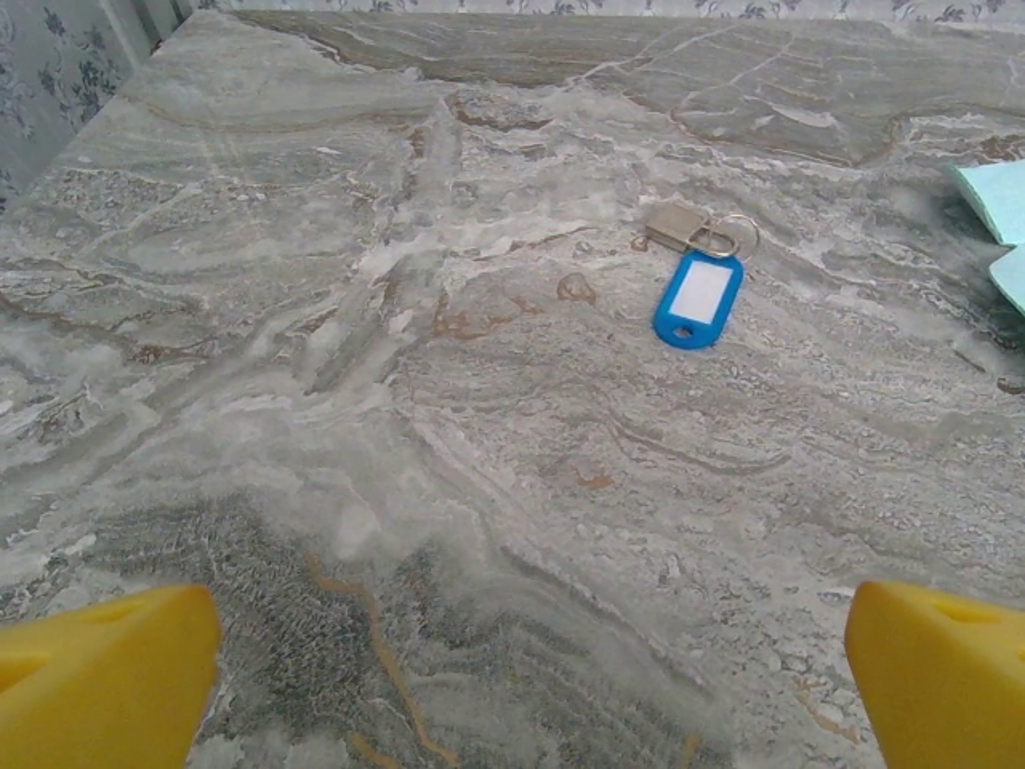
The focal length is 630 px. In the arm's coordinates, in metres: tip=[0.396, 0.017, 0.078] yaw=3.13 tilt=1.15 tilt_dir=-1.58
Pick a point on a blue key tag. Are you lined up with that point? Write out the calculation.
Blue key tag: at (699, 298)
Where the gripper would land if lowered vertically: (531, 718)
Offset right in the image ≈ 0.057 m
Offset up in the image ≈ 0.127 m
Image right, in the arm's axes = (cos(yaw), sin(yaw)) = (cos(3.13), sin(3.13)) = (-1.000, 0.012)
Image up, in the arm's axes = (-sin(yaw), cos(yaw)) = (-0.012, -1.000)
Move = offset right * image right + offset up * image up = 0.057 * (-1.000, 0.012) + 0.127 * (-0.012, -1.000) = (-0.059, -0.126) m
New position = tip + move = (0.396, 0.017) + (-0.059, -0.126) = (0.337, -0.109) m
Length of the move = sqrt((-0.059)^2 + (-0.126)^2) = 0.139 m
Lined up (within 0.02 m)? 0.139 >= 0.02, so no
